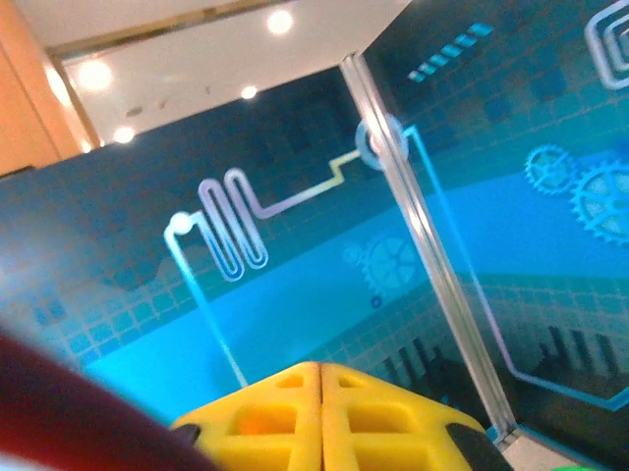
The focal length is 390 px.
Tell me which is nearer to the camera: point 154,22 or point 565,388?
point 565,388

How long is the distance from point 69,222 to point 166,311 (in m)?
0.23

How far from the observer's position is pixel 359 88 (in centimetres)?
84.0

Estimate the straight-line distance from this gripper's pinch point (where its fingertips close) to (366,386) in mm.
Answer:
19

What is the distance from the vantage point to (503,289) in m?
0.77

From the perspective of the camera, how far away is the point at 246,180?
2.508 ft

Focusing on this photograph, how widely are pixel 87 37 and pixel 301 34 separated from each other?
132.4 cm

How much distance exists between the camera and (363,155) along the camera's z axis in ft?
2.81

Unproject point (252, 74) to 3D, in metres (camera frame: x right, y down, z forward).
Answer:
(-0.462, -1.199, 2.774)

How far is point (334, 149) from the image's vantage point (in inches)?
32.82

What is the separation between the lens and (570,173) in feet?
1.82

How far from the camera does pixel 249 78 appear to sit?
282.3cm

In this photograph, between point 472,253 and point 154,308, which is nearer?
point 154,308

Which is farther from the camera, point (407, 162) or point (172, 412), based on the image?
point (407, 162)

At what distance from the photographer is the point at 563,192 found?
0.57 m

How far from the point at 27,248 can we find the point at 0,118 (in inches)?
41.90

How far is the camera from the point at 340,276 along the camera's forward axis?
827mm

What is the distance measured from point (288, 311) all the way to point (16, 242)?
1.599 ft

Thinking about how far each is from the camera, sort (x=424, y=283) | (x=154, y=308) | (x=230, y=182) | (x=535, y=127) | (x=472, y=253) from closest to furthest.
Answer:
(x=535, y=127)
(x=154, y=308)
(x=230, y=182)
(x=472, y=253)
(x=424, y=283)

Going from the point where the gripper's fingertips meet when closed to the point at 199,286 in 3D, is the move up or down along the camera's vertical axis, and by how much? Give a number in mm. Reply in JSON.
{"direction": "down", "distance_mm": 54}

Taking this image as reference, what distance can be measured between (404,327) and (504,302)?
0.714ft

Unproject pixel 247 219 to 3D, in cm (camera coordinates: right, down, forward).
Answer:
(-13.6, -4.0, 76.3)

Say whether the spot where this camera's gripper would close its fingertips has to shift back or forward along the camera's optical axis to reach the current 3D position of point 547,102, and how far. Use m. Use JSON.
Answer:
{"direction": "forward", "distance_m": 0.444}

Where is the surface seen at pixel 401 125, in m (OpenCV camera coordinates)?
(0.183, -0.245, 0.821)

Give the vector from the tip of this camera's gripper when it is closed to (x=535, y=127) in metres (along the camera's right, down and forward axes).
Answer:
(0.325, -0.202, 0.476)

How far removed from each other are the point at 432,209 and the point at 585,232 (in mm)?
322

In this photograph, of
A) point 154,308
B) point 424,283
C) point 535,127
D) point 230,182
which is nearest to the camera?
point 535,127
